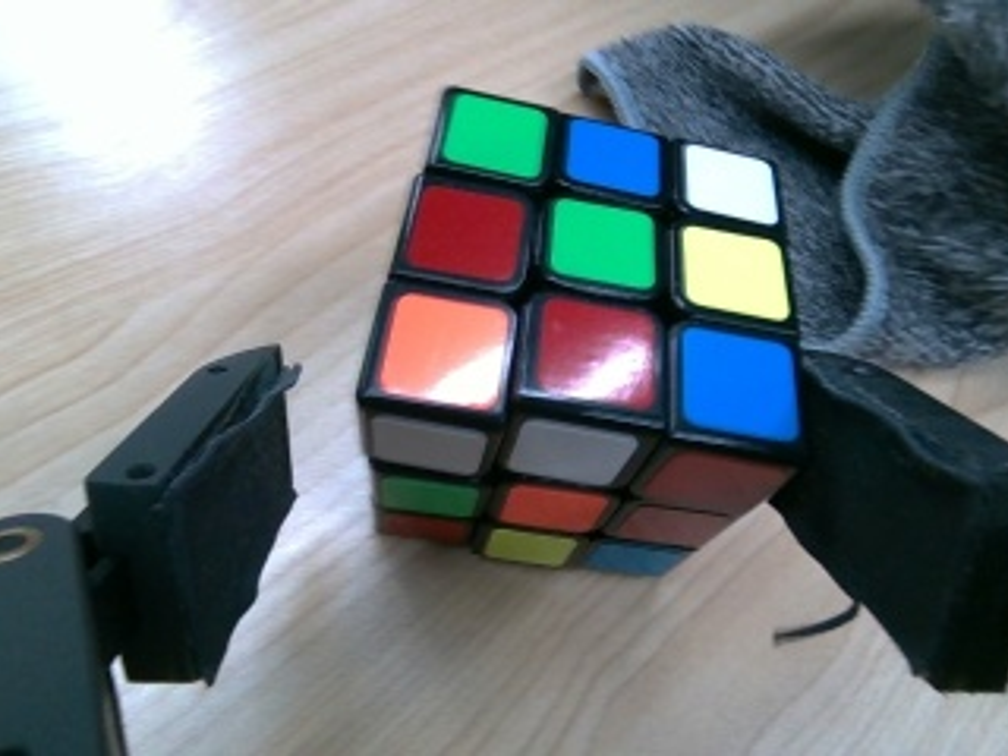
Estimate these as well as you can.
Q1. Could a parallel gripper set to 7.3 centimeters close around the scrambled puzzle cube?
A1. yep

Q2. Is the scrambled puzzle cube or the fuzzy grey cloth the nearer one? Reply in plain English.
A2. The scrambled puzzle cube, it seems.

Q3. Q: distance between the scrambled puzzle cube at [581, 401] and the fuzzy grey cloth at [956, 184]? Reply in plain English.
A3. My estimate is 15.5 centimeters.

